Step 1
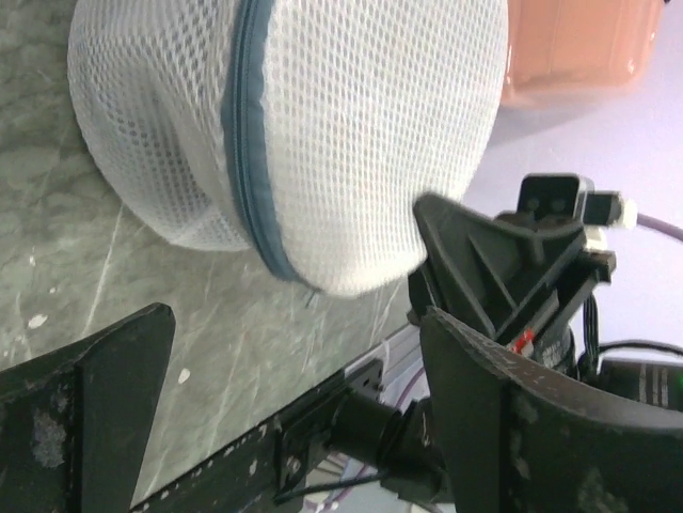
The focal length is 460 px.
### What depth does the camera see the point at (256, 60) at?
4.9 in

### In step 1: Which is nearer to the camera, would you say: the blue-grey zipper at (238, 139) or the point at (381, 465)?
the blue-grey zipper at (238, 139)

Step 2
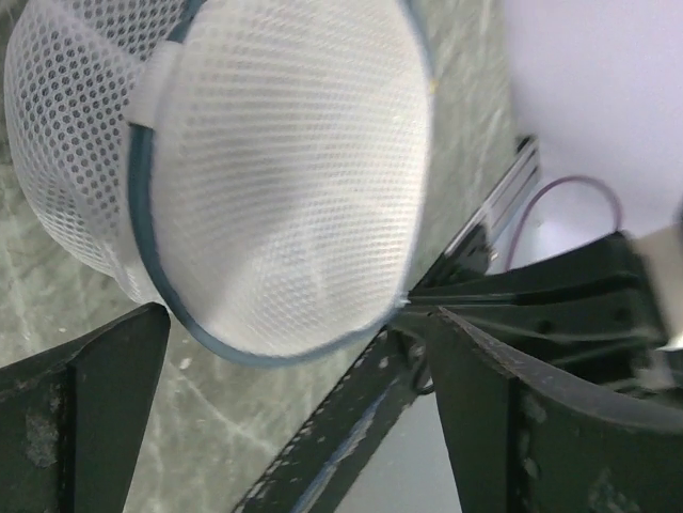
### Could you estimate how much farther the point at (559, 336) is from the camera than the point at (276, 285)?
1.9 in

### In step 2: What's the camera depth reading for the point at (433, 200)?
19.4 in

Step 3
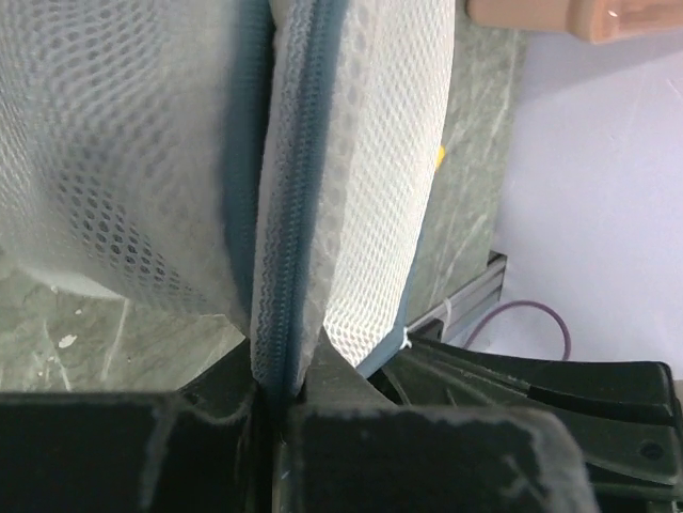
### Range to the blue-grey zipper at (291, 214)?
3.0 in

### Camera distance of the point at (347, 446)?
1.3 in

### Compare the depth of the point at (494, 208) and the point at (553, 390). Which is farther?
the point at (494, 208)

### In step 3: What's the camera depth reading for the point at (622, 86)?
20.5 in

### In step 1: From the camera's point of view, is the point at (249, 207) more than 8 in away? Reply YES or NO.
NO

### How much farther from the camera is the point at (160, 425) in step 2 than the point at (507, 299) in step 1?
1.8 in

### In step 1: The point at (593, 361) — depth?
11.3 in

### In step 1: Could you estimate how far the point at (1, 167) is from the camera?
7.1 in

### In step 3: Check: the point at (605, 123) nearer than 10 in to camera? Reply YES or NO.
NO

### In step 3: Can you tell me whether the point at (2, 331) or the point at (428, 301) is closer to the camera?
the point at (2, 331)

